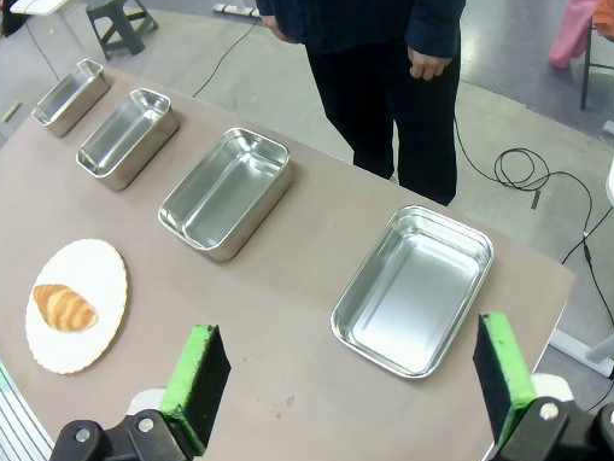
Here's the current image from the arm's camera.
<question>From this vantage point, how far off is the spot at (97, 178)?</question>
<answer>27 inches</answer>
<question>Tell me which of the spot at (181, 40) and the spot at (259, 303) sits nearer to the lens.</question>
<answer>the spot at (259, 303)</answer>
<question>The spot at (491, 256) or the spot at (267, 91), farther from camera?</question>
<answer>the spot at (267, 91)</answer>
<question>Between the spot at (550, 352) and the spot at (105, 5), what's closest to the camera?</question>
<answer>the spot at (550, 352)</answer>
<question>Taking depth into account, what's the distance between the spot at (550, 352) and the spot at (105, 5)?</question>
<answer>115 inches</answer>
